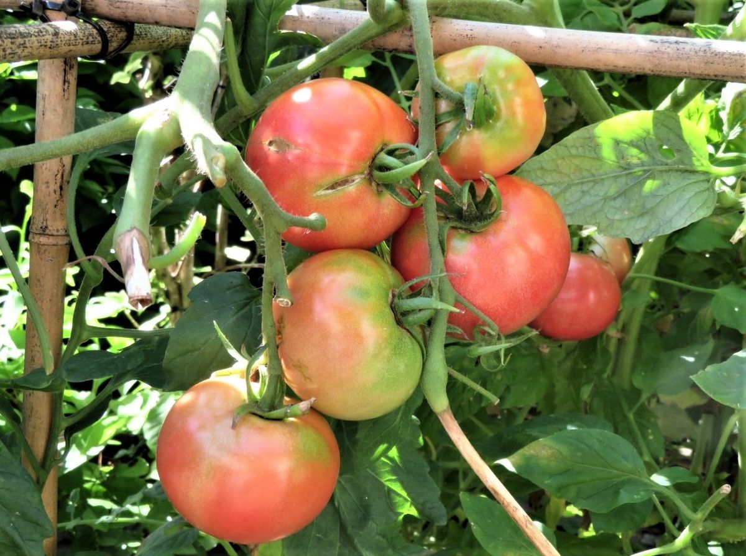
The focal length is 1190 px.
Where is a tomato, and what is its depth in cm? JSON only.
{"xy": [244, 466], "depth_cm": 50.8}
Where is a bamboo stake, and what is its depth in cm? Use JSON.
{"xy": [49, 255], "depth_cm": 64.9}
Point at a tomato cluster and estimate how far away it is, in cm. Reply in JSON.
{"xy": [365, 288], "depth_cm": 49.4}
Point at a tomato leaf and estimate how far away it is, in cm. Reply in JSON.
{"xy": [630, 175], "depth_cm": 59.8}
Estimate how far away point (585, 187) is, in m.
0.596
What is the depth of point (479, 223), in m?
0.522
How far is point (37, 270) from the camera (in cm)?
65.1
